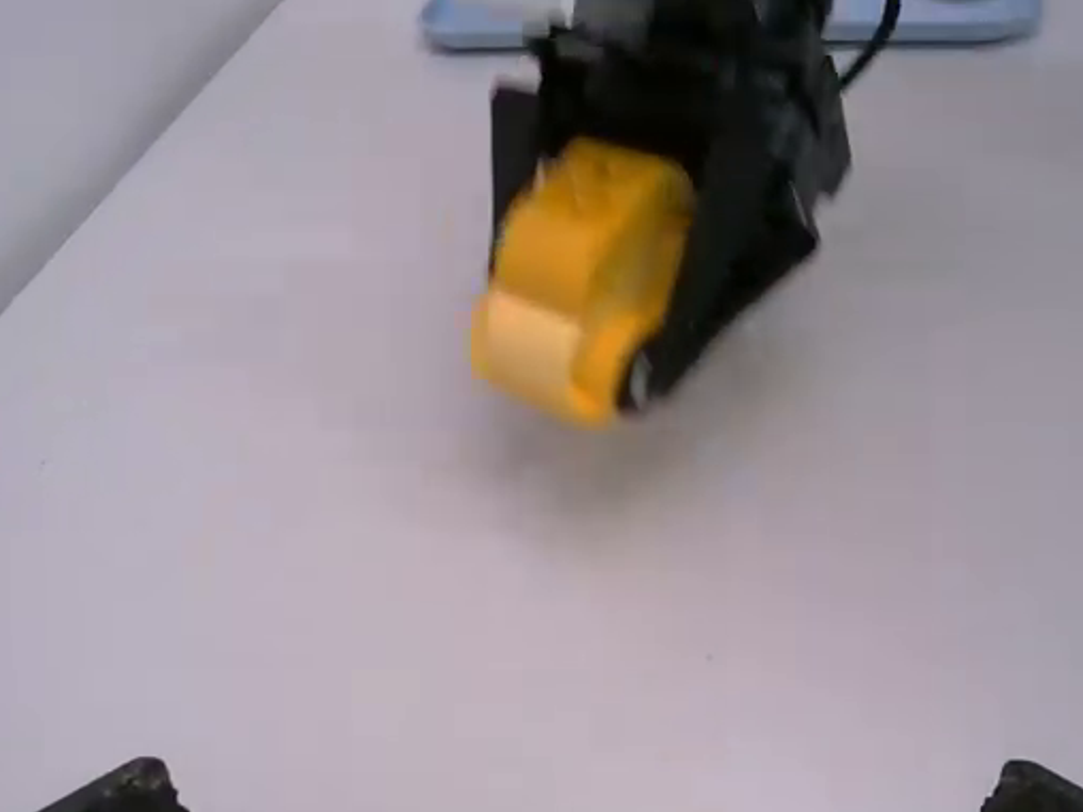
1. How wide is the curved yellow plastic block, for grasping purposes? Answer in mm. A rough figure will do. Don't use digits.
fifty-one millimetres
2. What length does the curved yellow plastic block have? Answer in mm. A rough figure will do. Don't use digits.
eighty-one millimetres
